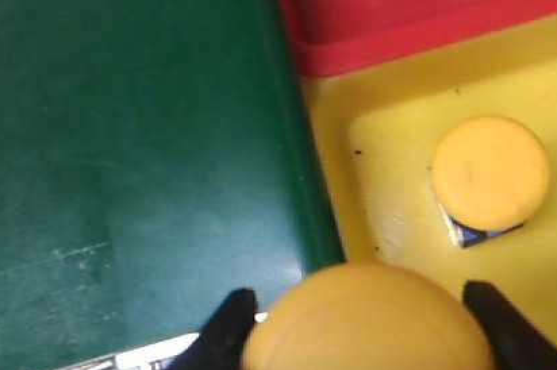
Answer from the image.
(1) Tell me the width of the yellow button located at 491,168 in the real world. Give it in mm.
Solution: 37 millimeters
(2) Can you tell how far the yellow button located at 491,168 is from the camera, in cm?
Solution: 20.9 centimeters
